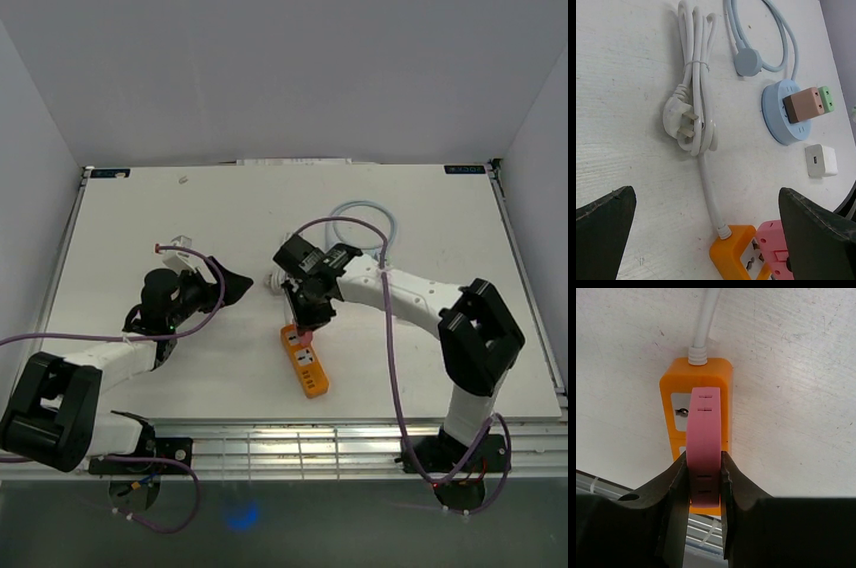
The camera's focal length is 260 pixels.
gripper to the blue hub near (773, 131): go left or go right?
Answer:
right
How far does the hand have to reach forward to get level with the blue hub near (773, 131), in millimeters?
Answer:
209
